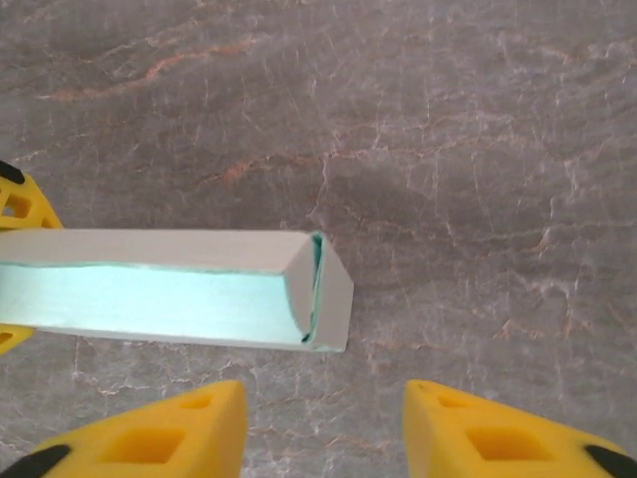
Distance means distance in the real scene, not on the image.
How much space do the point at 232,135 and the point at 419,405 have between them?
253 mm

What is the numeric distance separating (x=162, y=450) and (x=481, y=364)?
0.197 m

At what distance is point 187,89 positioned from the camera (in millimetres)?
314

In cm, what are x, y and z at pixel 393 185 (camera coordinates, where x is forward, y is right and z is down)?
(26.5, 4.7, -3.3)

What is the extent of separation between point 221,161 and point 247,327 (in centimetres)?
17.5

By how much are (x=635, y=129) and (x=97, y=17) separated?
0.401 m

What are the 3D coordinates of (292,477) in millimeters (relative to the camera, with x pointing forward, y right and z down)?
(232, -14, 131)

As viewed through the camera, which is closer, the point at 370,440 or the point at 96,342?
the point at 370,440

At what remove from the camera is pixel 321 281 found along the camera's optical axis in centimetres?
15.8

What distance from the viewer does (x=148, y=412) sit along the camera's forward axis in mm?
75

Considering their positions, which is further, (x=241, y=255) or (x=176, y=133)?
(x=176, y=133)

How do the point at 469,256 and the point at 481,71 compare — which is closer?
the point at 469,256

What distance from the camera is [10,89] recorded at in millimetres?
346

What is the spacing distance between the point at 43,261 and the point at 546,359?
0.788 ft

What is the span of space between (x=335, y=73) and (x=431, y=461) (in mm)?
269

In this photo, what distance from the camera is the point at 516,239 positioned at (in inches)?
9.58

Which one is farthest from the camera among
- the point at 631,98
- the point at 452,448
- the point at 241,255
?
the point at 631,98

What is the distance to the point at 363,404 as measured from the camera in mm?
235

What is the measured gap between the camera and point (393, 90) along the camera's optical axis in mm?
283

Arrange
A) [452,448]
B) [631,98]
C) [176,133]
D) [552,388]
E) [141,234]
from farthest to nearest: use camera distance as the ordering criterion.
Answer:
[176,133] → [631,98] → [552,388] → [141,234] → [452,448]

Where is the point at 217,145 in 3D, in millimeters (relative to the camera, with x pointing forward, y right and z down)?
(296, -70, -65)

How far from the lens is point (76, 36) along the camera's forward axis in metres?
0.349

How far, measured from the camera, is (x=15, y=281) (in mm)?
166
